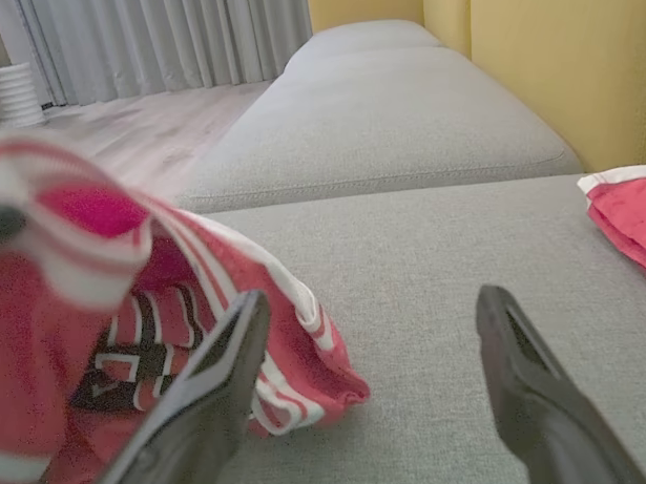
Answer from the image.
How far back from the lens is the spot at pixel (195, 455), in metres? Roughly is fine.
Roughly 0.07m.
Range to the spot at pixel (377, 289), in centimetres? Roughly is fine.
Roughly 32cm.
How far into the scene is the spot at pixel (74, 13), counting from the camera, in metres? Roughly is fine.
Roughly 3.66m.
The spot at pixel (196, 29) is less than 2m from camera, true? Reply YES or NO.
NO.
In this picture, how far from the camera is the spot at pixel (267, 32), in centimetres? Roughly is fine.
Roughly 361cm.
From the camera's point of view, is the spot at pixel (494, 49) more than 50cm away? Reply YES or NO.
YES.
